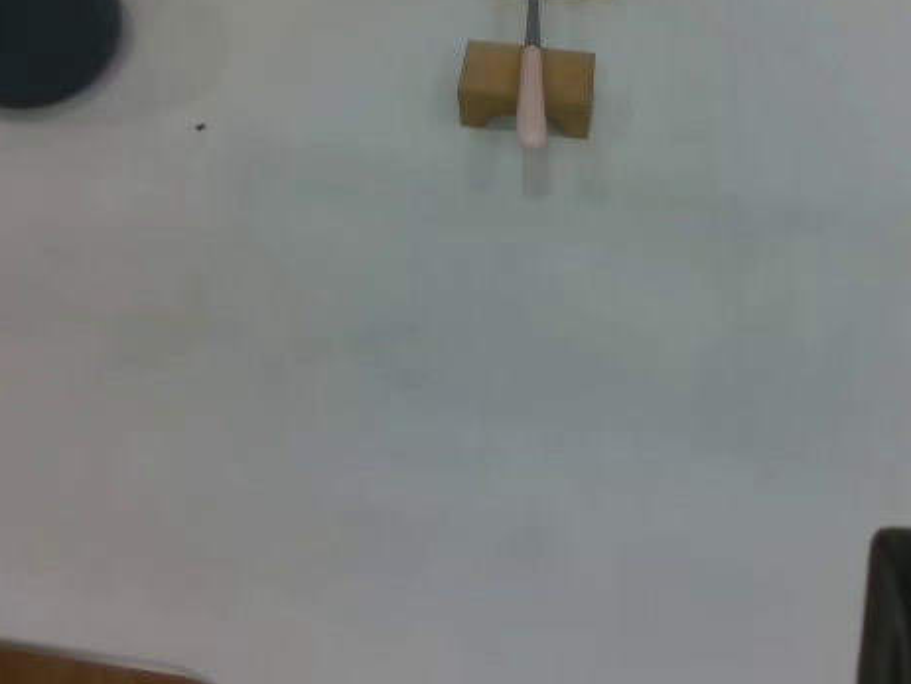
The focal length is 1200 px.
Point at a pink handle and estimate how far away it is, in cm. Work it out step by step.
Pixel: (531, 111)
Endpoints: (532, 46), (532, 146)
Size in the image = 146 − 46 = 100 px
Physical size ≈ 4.0 cm
Depth = focal length × physical size ÷ size in the image = 1200 × 4.0 ÷ 100 = 48.0 cm
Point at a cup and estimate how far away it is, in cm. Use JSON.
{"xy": [26, 2], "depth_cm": 43.8}
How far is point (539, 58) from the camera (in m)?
0.465
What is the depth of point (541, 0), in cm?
51.1
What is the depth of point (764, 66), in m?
0.496
